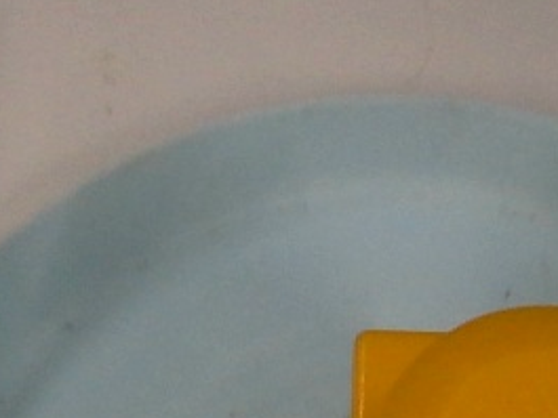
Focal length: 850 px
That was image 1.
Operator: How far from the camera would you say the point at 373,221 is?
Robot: 6.5 inches.
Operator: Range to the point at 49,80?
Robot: 7.6 inches.
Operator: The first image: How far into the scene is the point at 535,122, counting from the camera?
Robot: 6.4 inches.
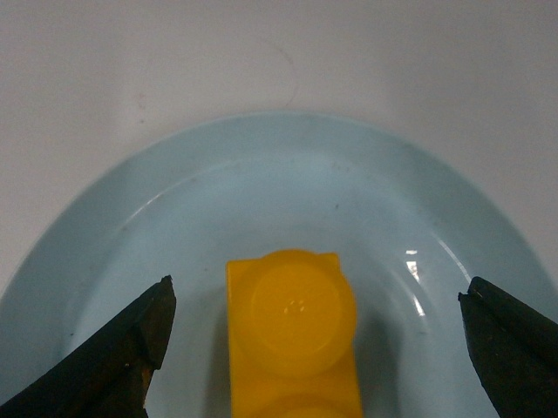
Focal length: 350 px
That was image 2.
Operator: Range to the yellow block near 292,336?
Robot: 2.9 inches.
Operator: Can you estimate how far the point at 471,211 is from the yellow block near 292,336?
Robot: 3.7 inches.
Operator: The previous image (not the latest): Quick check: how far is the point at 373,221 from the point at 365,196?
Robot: 0.2 inches.
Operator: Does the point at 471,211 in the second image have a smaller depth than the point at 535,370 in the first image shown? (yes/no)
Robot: No.
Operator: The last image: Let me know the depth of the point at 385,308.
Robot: 5.1 inches.
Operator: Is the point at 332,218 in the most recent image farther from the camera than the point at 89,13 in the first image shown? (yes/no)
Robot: No.
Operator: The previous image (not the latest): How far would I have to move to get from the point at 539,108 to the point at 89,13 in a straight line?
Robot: 4.0 inches.
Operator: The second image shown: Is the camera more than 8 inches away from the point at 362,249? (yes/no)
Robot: No.
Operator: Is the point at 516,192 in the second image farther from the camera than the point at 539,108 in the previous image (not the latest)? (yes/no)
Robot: No.
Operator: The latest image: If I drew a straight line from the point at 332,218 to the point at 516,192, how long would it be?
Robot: 3.5 inches.
